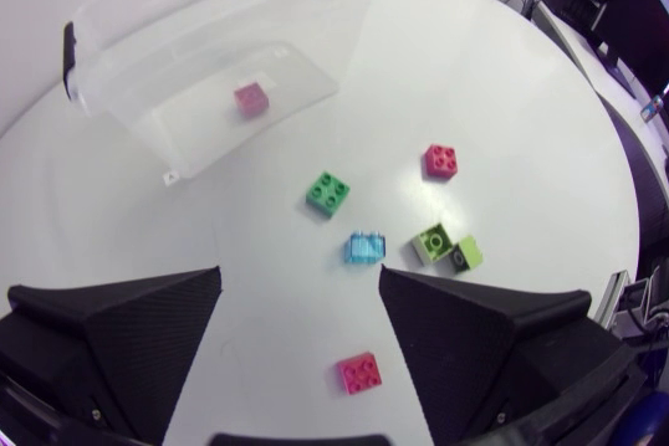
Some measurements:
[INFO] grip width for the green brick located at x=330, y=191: 0.033 m
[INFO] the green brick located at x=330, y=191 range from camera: 0.270 m
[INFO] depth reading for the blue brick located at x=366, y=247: 0.239 m
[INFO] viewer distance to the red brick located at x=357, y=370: 0.208 m
